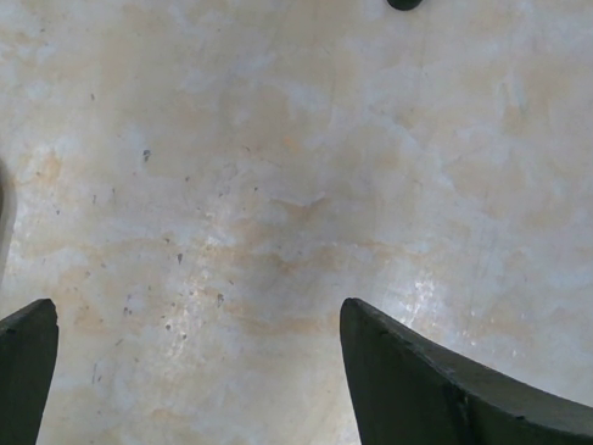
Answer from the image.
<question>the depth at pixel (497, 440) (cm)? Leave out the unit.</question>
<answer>7.4</answer>
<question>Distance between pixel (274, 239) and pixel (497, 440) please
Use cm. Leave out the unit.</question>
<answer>19.7</answer>
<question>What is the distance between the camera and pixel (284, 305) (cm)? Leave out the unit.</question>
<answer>26.6</answer>
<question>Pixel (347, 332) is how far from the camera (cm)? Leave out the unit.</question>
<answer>14.5</answer>
